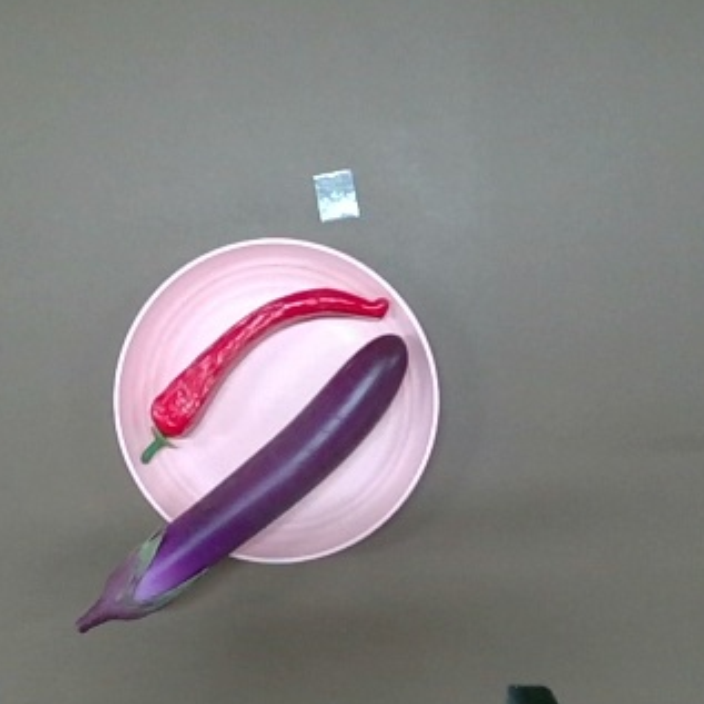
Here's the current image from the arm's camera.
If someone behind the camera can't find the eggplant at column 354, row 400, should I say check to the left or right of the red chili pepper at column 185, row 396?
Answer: right
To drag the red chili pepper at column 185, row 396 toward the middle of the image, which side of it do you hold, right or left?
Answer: right
